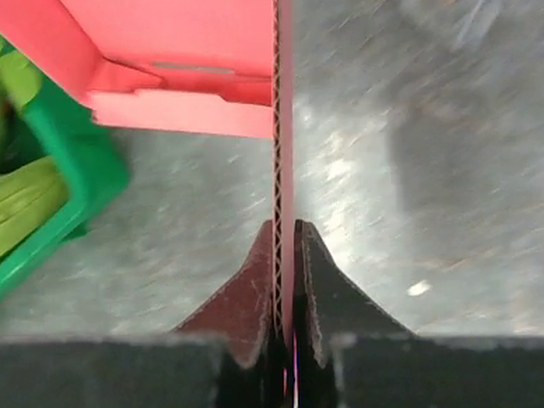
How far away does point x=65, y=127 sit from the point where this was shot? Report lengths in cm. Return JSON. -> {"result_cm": 33.6}
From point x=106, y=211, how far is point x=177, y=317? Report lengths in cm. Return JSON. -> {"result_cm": 9.0}
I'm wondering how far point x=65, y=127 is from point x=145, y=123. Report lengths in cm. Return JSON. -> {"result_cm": 13.4}
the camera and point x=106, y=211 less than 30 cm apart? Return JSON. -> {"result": false}
